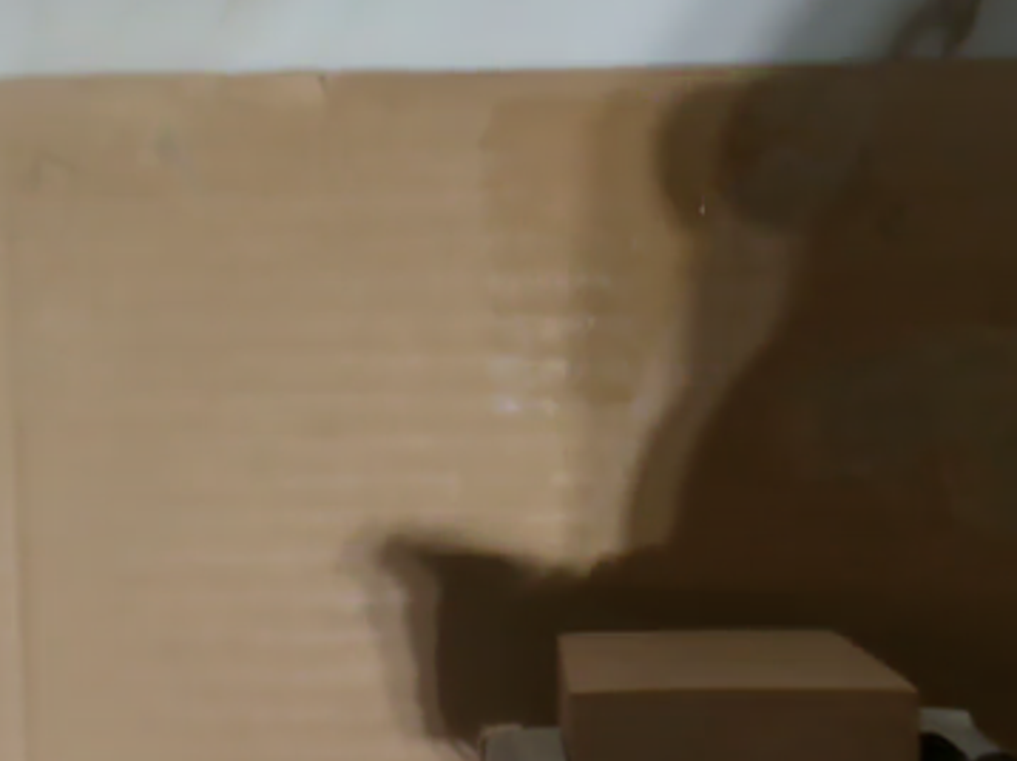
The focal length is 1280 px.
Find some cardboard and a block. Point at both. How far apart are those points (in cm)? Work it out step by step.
Cardboard: pixel (870, 350), depth ≈ 24.8 cm
Block: pixel (734, 725), depth ≈ 16.6 cm
Offset in the image plane ≈ 6.9 cm
Depth offset = 24.8 - 16.6 = 8.2 cm
Distance = sqrt(offset in the image plane^2 + depth offset^2) = sqrt(6.9^2 + 8.2^2) = 10.7 cm
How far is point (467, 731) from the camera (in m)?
0.255
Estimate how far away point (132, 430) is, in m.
0.252
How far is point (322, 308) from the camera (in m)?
0.250
